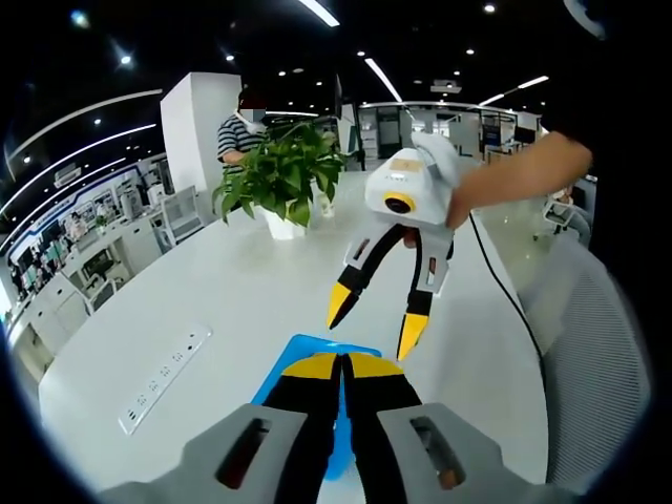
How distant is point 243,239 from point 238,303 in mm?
374

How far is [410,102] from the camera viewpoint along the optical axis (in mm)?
4889

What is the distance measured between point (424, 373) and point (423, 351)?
39 millimetres

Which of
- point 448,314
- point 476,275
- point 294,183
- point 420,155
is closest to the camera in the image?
point 420,155

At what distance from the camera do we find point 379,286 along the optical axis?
0.439 m

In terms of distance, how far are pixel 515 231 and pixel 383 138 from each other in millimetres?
4683

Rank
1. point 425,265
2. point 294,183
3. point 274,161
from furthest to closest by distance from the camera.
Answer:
1. point 274,161
2. point 294,183
3. point 425,265

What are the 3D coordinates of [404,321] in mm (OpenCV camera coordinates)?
(59, 63, 189)

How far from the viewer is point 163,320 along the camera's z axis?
386 millimetres

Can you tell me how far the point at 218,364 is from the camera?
294mm

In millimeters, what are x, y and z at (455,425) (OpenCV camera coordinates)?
(34, 52, 44)

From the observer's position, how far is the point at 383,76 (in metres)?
3.608

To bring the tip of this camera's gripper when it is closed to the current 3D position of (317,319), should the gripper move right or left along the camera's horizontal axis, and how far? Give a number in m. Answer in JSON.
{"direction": "left", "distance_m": 0.043}

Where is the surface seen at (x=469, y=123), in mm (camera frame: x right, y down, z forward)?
(3482, -3461, 4452)

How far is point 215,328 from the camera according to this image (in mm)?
371

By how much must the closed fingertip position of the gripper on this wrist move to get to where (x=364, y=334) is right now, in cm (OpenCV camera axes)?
(3.6, 7.3, 22.1)

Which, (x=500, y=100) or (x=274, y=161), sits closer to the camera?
(x=274, y=161)

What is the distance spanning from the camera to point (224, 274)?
0.545m

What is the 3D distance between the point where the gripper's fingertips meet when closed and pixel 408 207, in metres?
0.121

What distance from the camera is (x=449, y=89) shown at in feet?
13.127

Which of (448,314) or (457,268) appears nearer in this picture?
(448,314)

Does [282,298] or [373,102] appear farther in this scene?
[373,102]

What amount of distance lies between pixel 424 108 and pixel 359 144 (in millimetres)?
4714

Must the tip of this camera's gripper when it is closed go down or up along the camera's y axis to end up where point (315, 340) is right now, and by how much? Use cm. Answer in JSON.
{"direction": "down", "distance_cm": 5.8}

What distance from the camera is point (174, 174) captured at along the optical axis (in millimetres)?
2646

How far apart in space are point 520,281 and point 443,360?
6.222ft

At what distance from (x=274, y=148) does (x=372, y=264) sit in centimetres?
51.9
